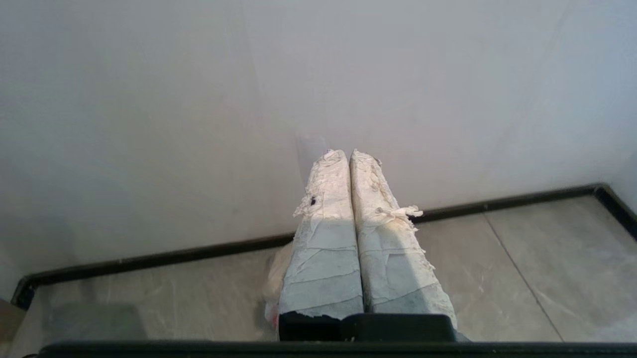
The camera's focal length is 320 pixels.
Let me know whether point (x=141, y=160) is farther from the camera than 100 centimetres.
No.

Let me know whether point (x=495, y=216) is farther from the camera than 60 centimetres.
Yes.

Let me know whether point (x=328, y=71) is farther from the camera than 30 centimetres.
Yes.

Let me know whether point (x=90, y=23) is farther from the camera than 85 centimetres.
No.

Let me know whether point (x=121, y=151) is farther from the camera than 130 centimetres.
No.

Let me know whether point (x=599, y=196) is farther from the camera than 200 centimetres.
No.

